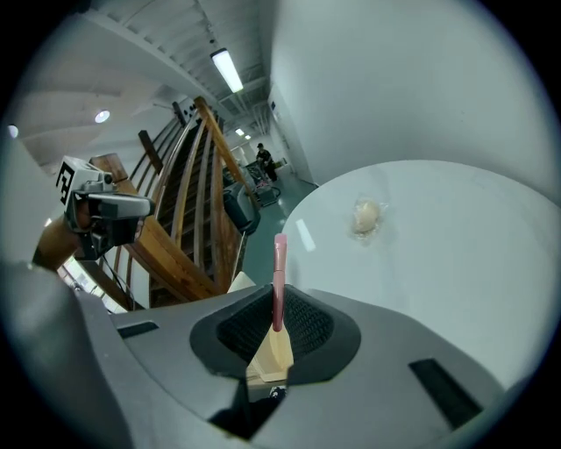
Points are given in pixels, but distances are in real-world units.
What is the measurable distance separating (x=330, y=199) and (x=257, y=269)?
1.160m

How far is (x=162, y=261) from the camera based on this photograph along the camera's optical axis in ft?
1.492

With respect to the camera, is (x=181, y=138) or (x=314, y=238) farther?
(x=181, y=138)

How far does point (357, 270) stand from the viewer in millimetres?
148

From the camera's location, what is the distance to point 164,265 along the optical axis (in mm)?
456

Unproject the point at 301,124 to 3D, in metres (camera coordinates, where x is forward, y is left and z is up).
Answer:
(1.530, -0.289, 1.289)

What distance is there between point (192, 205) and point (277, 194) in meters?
1.729

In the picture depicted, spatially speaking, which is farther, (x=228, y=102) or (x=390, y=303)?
(x=228, y=102)

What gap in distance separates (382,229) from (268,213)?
214.4 centimetres

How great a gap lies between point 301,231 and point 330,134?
1.167 m

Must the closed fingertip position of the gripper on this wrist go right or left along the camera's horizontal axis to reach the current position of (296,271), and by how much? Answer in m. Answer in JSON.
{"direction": "right", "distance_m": 0.031}

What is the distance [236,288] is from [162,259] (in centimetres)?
45.1

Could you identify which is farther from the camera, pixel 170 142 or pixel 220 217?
pixel 170 142

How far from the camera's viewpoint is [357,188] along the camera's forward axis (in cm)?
30.9

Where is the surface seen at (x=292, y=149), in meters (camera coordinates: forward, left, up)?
(2.619, -0.255, 1.534)

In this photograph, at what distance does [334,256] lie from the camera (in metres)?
0.181

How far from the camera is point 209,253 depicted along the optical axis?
3.768 feet

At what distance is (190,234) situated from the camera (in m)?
1.268

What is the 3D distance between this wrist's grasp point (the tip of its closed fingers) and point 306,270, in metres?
0.089

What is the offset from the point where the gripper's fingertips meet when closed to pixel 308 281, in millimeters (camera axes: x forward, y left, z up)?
(59, -44, -27)

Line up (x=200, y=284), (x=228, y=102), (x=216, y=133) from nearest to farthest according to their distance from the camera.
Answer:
(x=200, y=284) → (x=216, y=133) → (x=228, y=102)

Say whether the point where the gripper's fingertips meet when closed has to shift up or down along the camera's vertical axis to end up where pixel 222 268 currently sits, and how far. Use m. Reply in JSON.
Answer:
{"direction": "down", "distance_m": 0.369}

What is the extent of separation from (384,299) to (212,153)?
8.079 ft

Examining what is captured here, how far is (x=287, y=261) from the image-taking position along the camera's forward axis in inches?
8.29

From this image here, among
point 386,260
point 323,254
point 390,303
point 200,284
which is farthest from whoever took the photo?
point 200,284

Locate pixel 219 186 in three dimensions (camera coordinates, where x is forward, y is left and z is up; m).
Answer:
(1.633, 0.805, 0.463)

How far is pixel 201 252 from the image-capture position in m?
0.799
